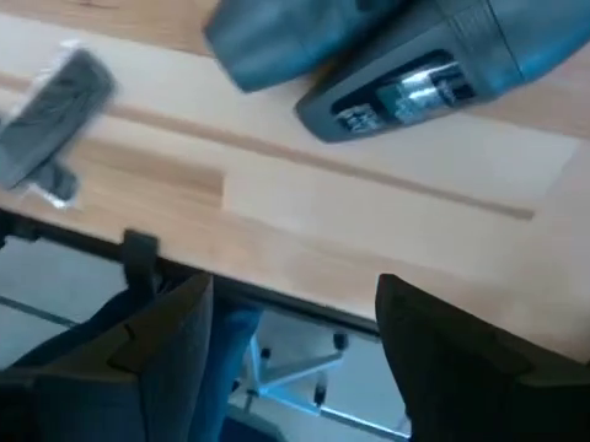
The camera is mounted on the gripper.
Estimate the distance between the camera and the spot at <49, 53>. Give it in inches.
7.8
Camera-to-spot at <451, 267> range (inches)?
8.9
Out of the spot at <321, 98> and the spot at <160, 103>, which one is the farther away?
spot at <160, 103>
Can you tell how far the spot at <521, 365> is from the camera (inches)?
2.5
